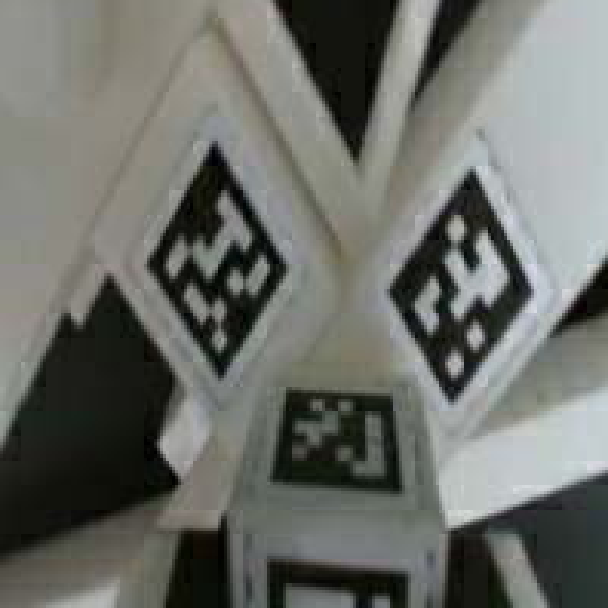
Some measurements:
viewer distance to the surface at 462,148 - 9.6 centimeters.
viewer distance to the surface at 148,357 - 20.9 centimeters.
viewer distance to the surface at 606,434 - 15.7 centimeters.
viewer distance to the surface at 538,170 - 9.6 centimeters.
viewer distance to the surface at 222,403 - 10.6 centimeters.
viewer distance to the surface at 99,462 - 22.1 centimeters.
